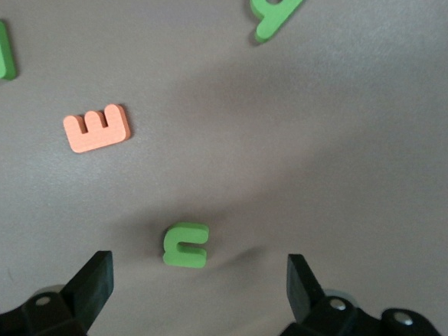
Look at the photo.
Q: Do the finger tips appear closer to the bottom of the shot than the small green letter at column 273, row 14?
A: Yes.
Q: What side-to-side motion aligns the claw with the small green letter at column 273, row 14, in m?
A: 0.038 metres to the right to line up with the small green letter at column 273, row 14.
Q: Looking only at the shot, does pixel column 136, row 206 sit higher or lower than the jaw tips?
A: In the shot, pixel column 136, row 206 appears higher than the jaw tips.
